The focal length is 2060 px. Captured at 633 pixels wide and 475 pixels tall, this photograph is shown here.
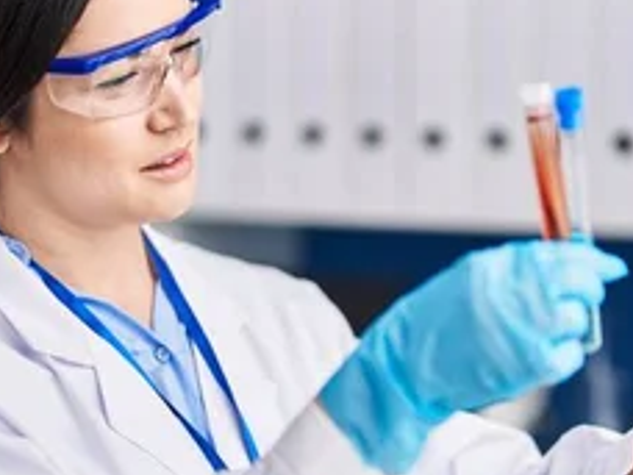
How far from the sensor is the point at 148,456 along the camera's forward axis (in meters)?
1.50

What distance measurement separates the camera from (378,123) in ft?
8.21

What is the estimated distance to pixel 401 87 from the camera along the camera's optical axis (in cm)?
249

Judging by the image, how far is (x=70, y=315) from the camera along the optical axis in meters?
1.55

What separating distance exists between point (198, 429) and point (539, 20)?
0.99 meters

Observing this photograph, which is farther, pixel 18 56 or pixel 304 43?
pixel 304 43

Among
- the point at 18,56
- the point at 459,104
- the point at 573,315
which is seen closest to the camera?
the point at 573,315

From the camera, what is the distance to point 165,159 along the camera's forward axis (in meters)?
1.48

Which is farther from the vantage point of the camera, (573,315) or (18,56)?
(18,56)

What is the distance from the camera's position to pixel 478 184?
247cm

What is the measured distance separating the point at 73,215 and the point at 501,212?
3.29 feet

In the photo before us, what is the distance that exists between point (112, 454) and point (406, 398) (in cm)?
36

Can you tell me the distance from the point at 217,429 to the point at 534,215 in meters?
0.92

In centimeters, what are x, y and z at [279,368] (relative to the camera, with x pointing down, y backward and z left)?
(11, -169, 3)

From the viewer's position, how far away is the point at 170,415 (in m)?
1.54

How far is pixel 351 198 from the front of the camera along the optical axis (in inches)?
99.6

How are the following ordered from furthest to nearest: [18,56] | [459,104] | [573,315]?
[459,104] > [18,56] > [573,315]

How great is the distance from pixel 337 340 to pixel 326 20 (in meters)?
0.80

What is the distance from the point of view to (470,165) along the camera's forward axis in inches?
97.2

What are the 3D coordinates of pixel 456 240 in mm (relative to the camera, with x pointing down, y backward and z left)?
(4, -2781, -190)

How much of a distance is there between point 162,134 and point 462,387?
38cm

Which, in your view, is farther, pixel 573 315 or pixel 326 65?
pixel 326 65

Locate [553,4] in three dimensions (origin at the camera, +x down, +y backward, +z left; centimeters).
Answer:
(-27, -241, -28)
